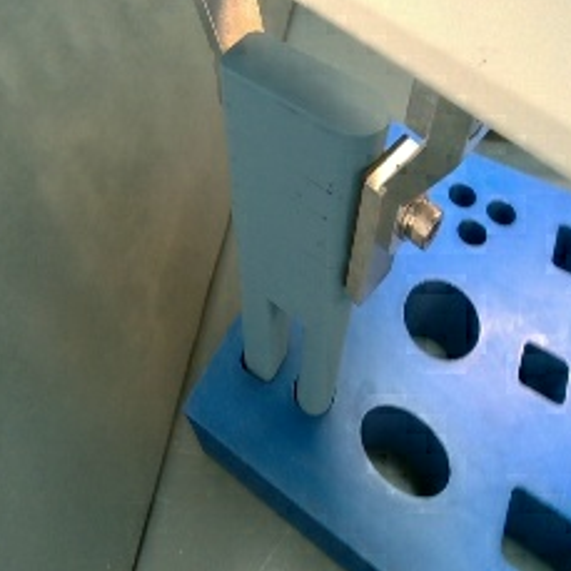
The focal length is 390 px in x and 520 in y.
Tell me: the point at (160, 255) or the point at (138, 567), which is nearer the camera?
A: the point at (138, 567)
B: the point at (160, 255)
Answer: A
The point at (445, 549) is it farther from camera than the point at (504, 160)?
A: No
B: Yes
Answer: A
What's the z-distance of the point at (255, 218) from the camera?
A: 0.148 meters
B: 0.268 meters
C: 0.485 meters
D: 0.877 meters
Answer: A
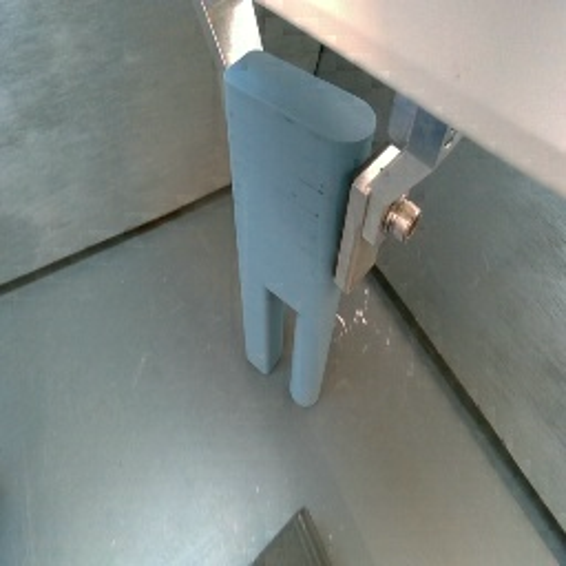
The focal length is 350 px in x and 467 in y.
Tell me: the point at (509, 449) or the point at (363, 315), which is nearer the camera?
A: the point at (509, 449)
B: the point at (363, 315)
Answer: A
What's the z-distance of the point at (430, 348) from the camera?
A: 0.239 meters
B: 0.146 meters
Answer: A
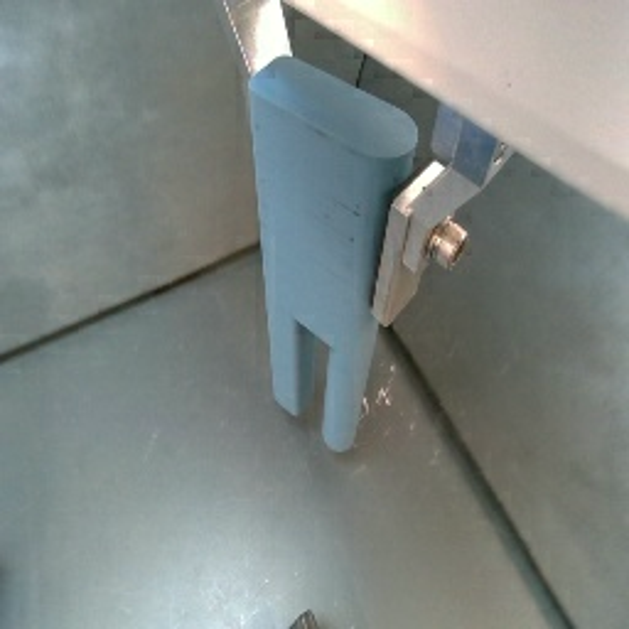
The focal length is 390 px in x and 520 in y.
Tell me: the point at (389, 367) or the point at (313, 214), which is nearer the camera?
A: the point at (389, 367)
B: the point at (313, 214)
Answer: B
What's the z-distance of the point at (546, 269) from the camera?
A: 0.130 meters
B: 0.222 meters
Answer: B
